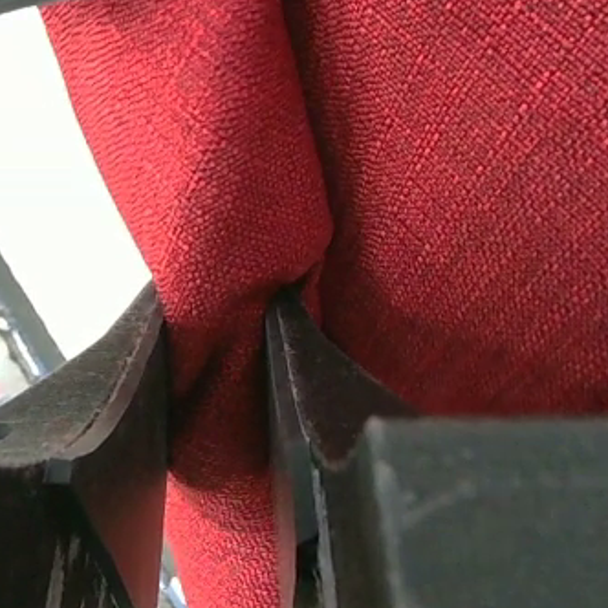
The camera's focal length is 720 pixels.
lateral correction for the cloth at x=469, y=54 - Right.
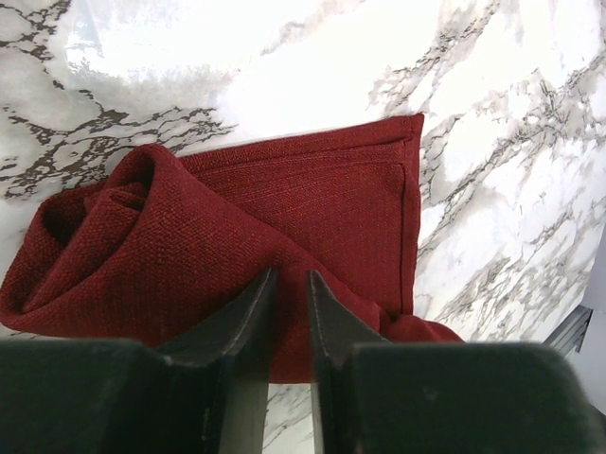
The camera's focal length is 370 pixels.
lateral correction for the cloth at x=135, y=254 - Left.
